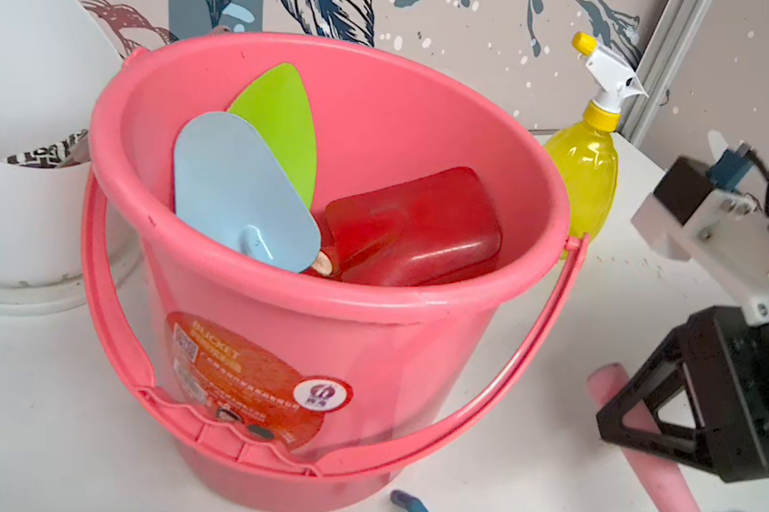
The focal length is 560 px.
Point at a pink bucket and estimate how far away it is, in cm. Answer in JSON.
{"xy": [302, 395], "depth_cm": 22.2}
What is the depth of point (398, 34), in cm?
64.7
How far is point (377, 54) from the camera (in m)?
0.34
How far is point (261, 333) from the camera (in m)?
0.20
